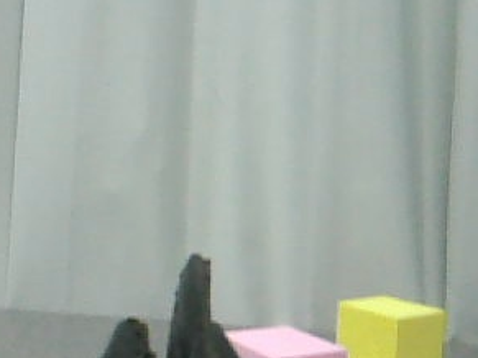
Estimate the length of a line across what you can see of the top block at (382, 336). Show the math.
Real size ≈ 8.5 cm
Edges: (336, 333), (443, 342)
Size in pixels = √((443 - 336)² + (342 - 333)²) = 107 px
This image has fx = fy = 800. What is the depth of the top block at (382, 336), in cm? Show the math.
Depth = focal length · real size / size in pixels = 800 · 8.5 / 107 = 63.6 cm
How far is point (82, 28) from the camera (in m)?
0.808
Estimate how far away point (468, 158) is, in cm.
77.9
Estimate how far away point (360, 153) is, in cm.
79.2
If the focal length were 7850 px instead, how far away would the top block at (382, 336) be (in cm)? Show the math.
Depth = focal length · real size / size in pixels = 7850 · 8.5 / 107 = 623.6 cm
